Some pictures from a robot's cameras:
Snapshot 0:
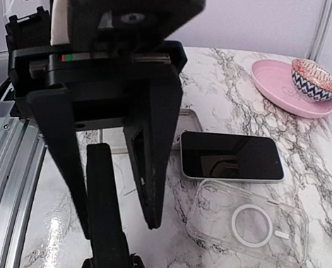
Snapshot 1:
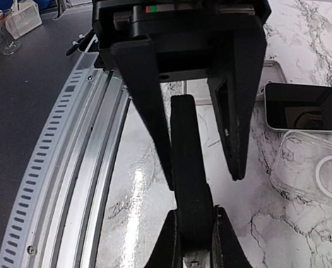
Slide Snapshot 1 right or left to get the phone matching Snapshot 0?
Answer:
left
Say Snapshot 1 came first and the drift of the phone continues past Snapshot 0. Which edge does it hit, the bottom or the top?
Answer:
the bottom
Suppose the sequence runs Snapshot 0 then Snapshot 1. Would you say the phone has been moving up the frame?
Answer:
yes
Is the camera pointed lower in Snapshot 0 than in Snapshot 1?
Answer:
no
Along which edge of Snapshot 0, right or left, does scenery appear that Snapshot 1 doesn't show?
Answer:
right
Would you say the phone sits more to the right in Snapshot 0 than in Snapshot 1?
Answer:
no
